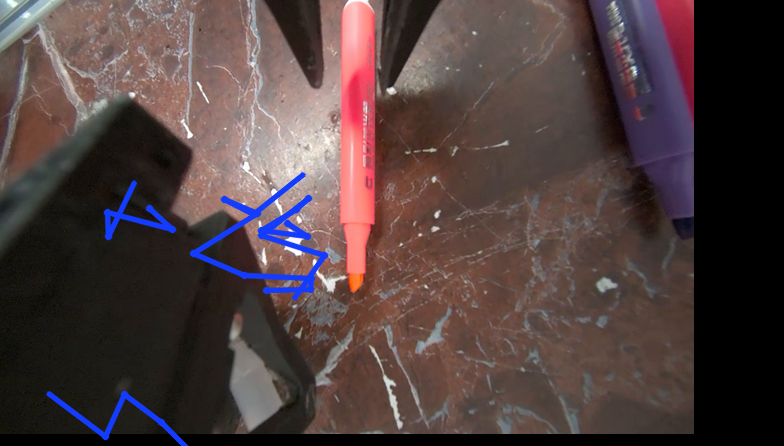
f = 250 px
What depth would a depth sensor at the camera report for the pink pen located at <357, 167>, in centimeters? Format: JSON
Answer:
{"value_cm": 10.5}
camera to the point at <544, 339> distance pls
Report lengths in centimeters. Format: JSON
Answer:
{"value_cm": 9.5}
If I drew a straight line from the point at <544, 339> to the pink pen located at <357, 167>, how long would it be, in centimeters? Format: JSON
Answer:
{"value_cm": 9.7}
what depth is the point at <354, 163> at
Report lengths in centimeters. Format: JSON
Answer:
{"value_cm": 10.5}
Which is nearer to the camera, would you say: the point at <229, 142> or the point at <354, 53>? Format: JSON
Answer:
{"value": "point at <354, 53>"}
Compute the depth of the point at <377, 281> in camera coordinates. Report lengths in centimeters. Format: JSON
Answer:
{"value_cm": 11.1}
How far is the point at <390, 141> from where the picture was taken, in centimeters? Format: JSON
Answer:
{"value_cm": 11.7}
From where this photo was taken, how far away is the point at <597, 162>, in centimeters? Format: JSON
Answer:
{"value_cm": 9.7}
